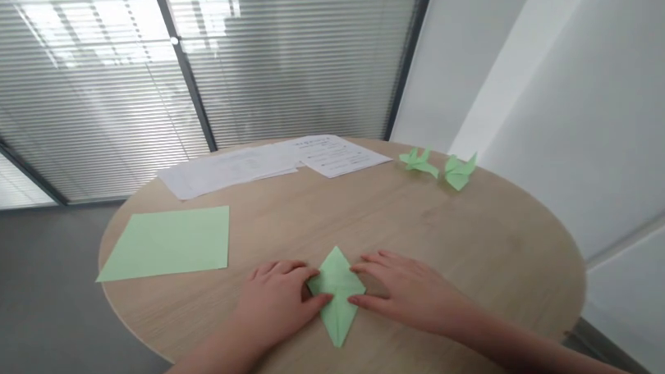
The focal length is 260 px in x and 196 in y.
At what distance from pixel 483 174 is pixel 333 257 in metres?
0.500

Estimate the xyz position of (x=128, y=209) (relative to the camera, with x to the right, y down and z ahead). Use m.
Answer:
(-0.416, 0.059, 0.471)

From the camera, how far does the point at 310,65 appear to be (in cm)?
157.5

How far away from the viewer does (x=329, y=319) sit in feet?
0.999

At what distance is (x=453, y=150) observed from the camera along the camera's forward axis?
1283 mm

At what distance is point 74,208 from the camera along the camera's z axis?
167.5 cm

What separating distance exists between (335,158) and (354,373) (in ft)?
2.014

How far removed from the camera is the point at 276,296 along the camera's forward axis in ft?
0.903

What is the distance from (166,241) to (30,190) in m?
1.919

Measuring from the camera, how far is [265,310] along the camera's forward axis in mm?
261

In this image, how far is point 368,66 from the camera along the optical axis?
5.138ft

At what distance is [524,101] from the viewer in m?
1.151

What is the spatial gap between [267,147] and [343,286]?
0.602 meters

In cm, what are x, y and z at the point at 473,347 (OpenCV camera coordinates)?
(13.8, 21.1, 26.1)

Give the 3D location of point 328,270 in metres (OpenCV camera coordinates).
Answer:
(-0.007, 0.166, 0.376)

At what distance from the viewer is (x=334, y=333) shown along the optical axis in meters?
0.287

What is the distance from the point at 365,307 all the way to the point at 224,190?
43.3 centimetres

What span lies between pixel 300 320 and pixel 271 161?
1.791ft
